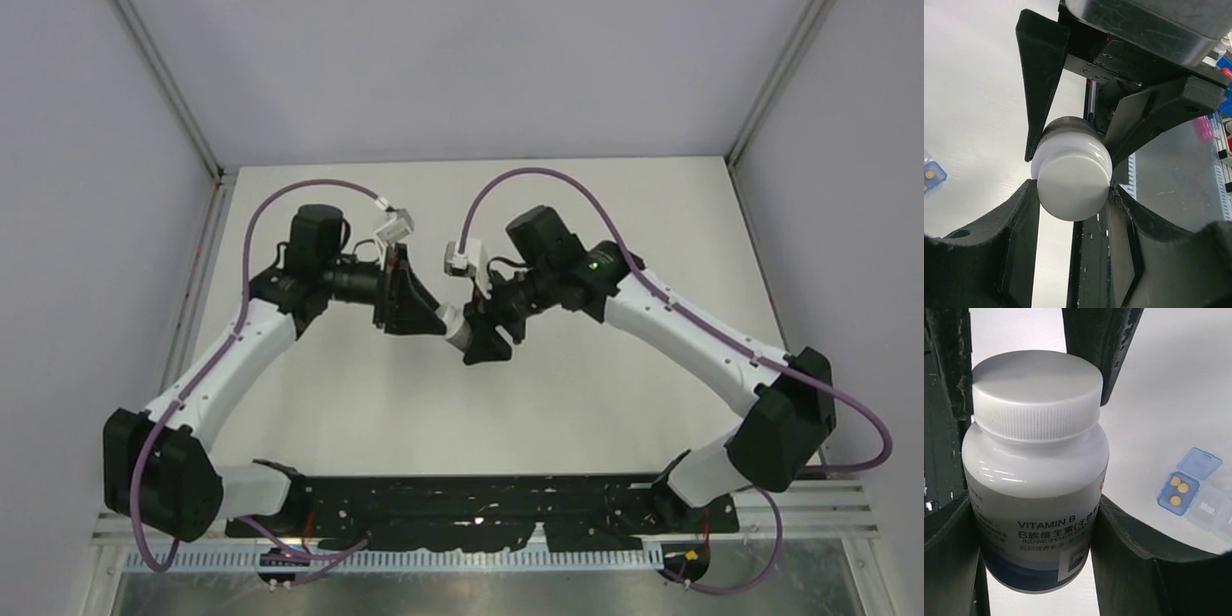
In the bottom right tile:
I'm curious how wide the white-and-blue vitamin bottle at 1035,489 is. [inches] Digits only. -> 1.8
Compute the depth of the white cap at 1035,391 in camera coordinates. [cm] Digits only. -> 7.7
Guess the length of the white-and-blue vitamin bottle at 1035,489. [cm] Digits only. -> 9.1
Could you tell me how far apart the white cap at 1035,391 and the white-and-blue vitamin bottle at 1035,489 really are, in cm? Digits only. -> 2.7
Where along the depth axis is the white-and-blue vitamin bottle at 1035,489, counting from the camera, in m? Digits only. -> 0.085
